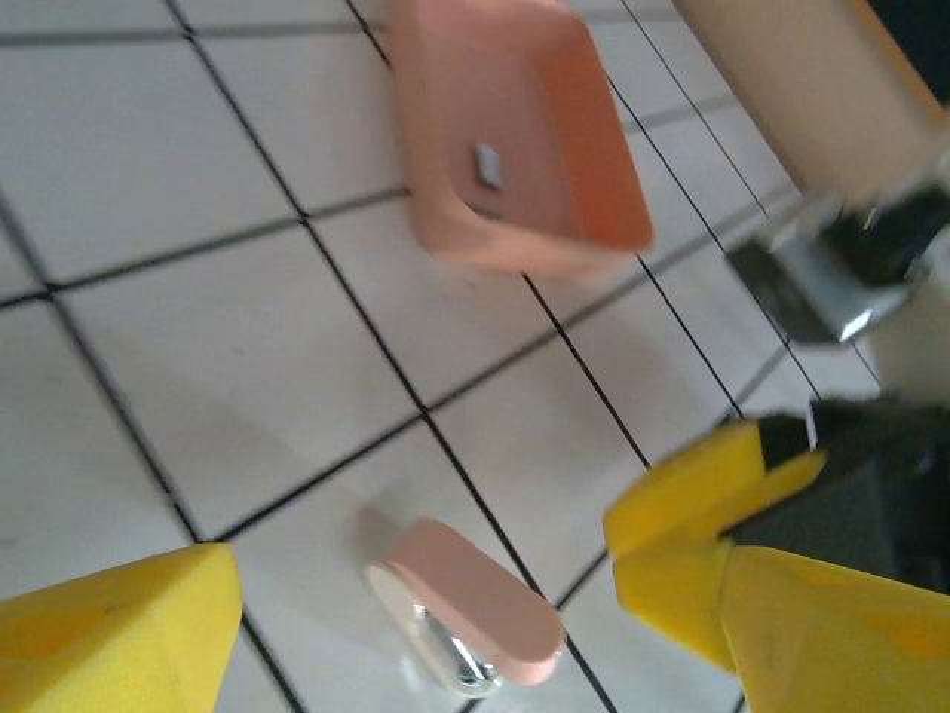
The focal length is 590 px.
Relative to my fingers, the tray at <446, 208> is on my left.
The arm brings its fingertips to the staples at <486, 165> by translating the gripper 0 cm to the right, 2 cm up and 27 cm forward.
Along the gripper's pointing direction, the tray at <446, 208> lies ahead of the fingertips by 19 cm.
To aim directly at the tray at <446, 208>, the end effector must shift, in its own camera frame, up.
